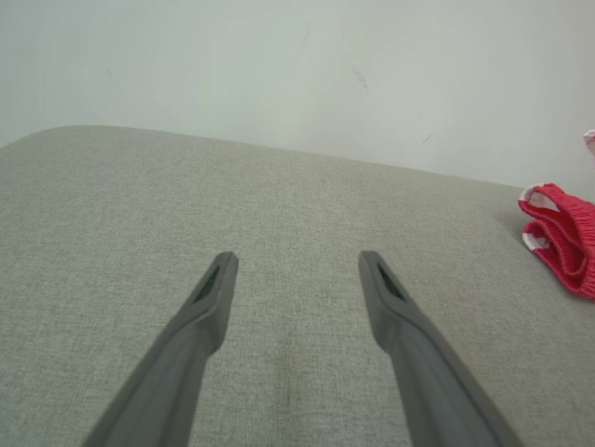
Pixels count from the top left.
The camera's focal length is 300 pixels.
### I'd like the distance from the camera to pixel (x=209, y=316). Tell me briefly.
Pixel (x=209, y=316) sits about 79 mm away.

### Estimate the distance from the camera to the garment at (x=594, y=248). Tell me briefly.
Looks like 227 mm.

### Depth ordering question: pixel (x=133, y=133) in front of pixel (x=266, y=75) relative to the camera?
yes

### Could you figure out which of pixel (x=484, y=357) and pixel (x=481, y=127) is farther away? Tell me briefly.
Probably pixel (x=481, y=127).

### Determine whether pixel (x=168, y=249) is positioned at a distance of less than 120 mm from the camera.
no

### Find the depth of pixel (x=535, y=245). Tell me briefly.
Approximately 282 mm.

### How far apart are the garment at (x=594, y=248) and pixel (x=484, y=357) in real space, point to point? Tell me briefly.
About 135 mm, straight-line.

